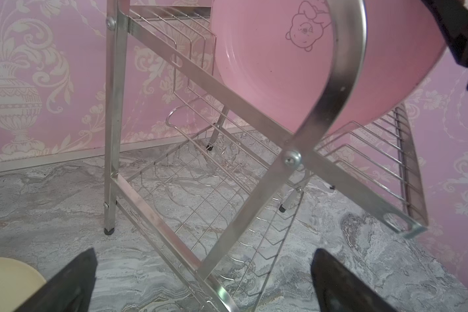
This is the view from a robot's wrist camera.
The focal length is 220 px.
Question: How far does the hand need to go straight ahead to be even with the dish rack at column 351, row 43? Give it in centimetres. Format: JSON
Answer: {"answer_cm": 3.4}

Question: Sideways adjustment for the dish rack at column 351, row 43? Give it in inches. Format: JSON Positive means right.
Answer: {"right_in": 2.4}

